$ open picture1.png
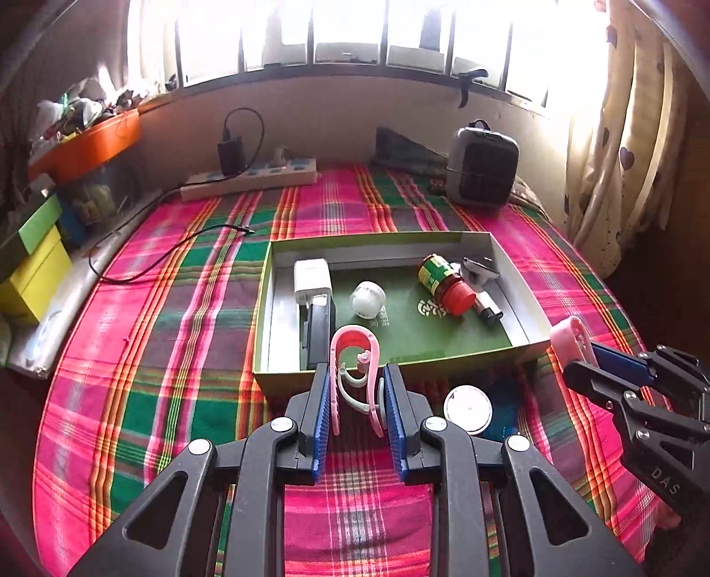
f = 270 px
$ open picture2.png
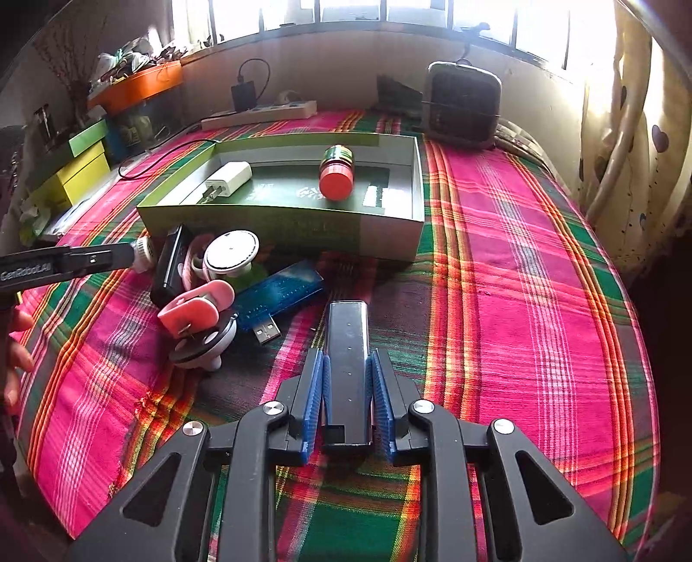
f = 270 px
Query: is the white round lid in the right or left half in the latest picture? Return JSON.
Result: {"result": "left"}
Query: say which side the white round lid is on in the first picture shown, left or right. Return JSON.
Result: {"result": "right"}
